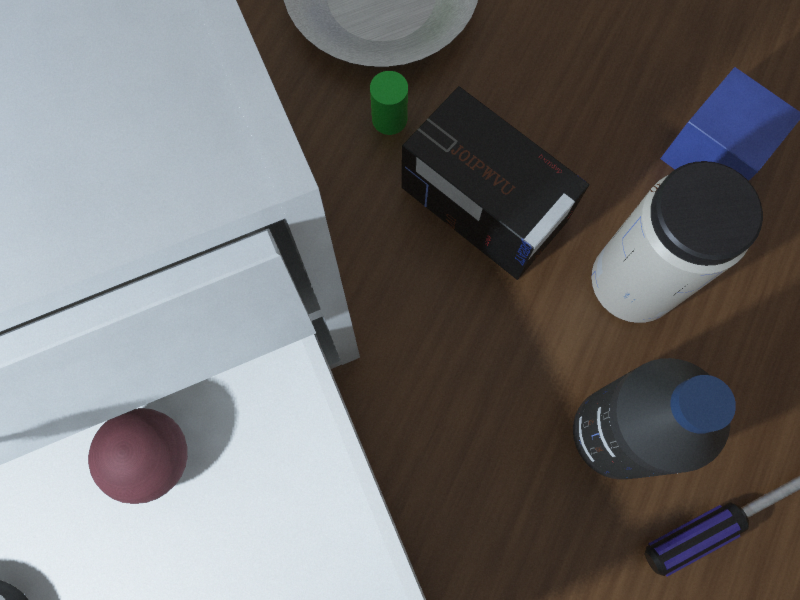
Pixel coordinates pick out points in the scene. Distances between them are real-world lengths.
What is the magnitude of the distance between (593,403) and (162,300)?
0.330 m

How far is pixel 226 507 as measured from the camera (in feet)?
1.715

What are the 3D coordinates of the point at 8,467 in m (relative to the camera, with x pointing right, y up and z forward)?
(-0.278, -0.119, 0.529)

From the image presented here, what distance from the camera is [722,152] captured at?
0.555m

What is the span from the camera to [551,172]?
0.530 meters

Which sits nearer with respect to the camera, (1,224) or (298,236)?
(1,224)

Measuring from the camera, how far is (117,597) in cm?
50.7

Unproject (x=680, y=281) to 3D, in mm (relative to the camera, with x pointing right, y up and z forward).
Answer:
(177, 12, 470)

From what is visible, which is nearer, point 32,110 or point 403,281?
point 32,110

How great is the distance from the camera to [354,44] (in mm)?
632

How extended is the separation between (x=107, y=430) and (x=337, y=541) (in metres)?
0.171

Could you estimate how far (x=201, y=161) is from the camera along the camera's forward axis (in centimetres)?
27.1

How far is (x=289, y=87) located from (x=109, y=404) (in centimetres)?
35.5

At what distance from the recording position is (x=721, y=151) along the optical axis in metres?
0.555

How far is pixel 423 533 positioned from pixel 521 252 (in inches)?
8.41

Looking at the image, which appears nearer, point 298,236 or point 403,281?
point 298,236

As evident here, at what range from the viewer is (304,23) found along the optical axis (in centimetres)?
62.6
